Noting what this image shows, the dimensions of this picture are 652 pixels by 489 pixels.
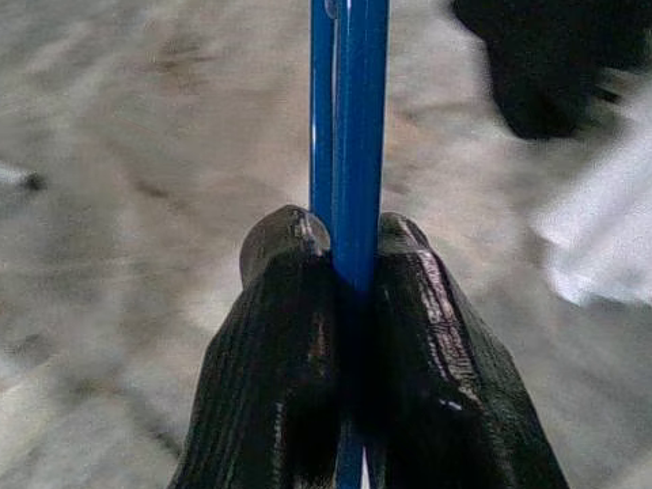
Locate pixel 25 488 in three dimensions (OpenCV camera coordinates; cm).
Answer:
(-40.5, 32.8, 73.5)

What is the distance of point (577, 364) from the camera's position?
87.8 centimetres

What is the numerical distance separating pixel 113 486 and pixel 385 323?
31.68 inches

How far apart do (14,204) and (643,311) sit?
1044 mm

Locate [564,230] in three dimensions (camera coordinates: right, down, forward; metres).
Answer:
(0.308, -0.019, 0.745)

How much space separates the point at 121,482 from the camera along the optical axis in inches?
29.48

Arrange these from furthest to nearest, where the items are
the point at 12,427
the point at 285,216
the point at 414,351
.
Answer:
the point at 12,427 → the point at 285,216 → the point at 414,351

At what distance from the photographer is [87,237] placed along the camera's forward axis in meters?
0.89

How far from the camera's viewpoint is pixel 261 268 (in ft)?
0.25

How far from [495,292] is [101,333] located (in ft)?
2.02

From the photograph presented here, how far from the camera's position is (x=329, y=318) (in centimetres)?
6.5

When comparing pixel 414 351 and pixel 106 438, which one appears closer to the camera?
pixel 414 351

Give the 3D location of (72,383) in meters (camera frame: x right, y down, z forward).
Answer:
(-0.371, 0.204, 0.798)

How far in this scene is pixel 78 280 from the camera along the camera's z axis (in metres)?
0.86

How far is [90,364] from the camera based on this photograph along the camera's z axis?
81.0cm

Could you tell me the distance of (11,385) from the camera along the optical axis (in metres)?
0.79

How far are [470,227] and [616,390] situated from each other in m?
0.32

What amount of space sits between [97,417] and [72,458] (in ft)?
0.20

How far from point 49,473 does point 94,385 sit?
12.5cm

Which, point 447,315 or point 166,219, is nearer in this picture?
point 447,315

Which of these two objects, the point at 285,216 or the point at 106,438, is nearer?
the point at 285,216

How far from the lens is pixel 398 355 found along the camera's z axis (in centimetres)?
6.4

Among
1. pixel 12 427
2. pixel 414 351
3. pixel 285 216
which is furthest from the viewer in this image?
pixel 12 427
